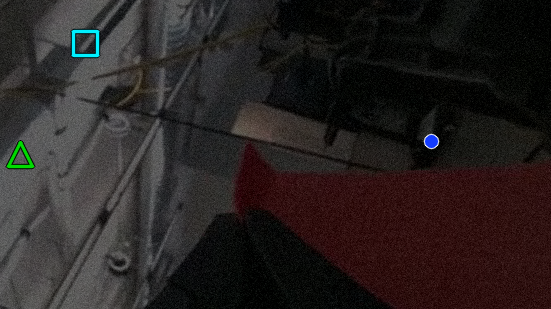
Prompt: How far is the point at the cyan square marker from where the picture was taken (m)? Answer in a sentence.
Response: The scene depth at the point at the cyan square marker is 3.53 metres.

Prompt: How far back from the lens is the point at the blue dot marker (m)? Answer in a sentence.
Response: The distance from the camera to the point at the blue dot marker is 4.31 metres.

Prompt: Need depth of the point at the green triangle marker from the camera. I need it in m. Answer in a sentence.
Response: From the look of it, the point at the green triangle marker is 2.93 metres from the camera.

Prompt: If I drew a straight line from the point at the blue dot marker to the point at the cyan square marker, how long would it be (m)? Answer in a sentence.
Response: The point at the cyan square marker lies at a distance from the point at the blue dot marker of about 2.68 metres.

